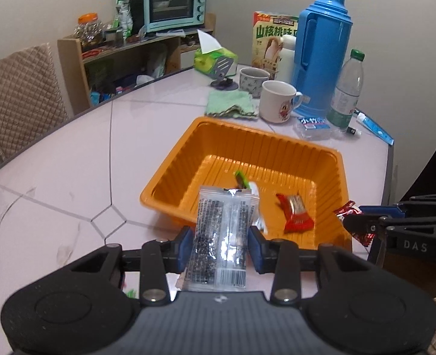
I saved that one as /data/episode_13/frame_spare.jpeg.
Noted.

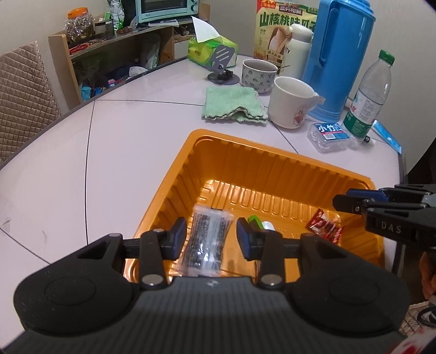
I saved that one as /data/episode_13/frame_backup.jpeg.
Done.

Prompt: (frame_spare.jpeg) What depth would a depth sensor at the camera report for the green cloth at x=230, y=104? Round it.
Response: 53 centimeters

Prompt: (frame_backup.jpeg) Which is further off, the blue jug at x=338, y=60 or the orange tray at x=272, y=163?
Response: The blue jug

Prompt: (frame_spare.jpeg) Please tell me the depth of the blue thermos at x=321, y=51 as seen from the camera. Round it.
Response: 44 centimeters

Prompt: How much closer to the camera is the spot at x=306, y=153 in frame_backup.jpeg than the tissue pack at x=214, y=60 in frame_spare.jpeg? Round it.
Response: 30 centimeters

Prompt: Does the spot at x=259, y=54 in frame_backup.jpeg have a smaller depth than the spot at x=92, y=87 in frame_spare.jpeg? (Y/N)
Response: Y

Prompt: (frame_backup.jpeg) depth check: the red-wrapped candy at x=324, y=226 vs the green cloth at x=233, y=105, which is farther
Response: The green cloth

